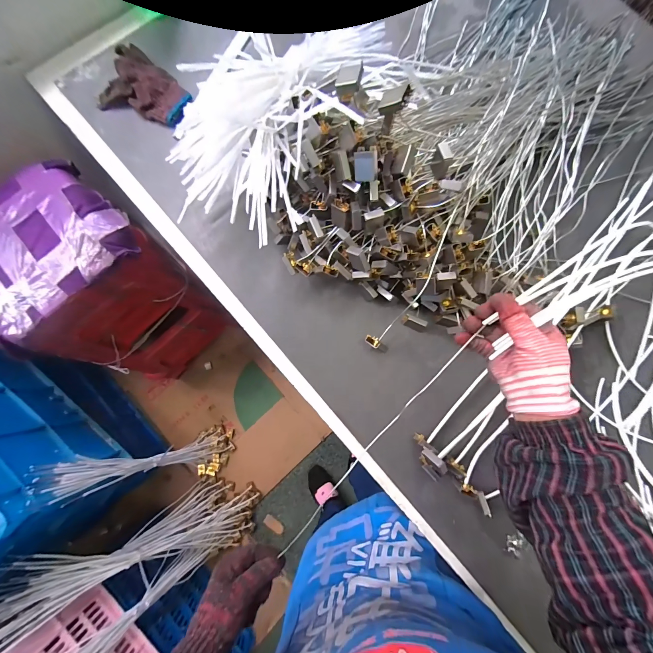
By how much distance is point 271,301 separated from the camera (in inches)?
18.89

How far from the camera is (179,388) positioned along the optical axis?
1.20 meters

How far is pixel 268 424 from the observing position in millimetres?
1137

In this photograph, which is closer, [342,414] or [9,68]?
[342,414]

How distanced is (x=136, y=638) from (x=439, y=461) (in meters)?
0.93

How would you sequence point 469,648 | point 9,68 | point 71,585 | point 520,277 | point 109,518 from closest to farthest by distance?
point 469,648 < point 520,277 < point 9,68 < point 71,585 < point 109,518

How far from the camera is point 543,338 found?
29.4cm

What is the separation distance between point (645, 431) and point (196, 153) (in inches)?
31.67

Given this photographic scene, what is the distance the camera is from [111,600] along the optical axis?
0.74 m

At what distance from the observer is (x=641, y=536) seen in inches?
9.46

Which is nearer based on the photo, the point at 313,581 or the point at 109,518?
the point at 313,581

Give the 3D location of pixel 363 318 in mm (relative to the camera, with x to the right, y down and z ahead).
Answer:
(64, -13, 487)

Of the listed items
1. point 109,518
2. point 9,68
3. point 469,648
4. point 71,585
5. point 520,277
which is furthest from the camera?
point 109,518

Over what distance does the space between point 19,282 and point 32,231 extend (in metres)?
0.10

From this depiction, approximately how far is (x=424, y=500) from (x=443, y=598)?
121mm

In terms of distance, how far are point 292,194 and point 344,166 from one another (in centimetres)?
13.6

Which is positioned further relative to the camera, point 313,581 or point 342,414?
point 313,581

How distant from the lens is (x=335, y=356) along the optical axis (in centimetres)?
47.8

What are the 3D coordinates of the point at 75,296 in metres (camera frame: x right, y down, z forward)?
(-0.482, -0.058, 0.538)

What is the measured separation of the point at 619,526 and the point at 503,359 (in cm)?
16.7

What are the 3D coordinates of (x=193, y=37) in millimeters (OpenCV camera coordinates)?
(-262, -568, 552)

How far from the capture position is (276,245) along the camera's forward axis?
48.2 centimetres

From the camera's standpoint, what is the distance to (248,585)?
35.8 cm
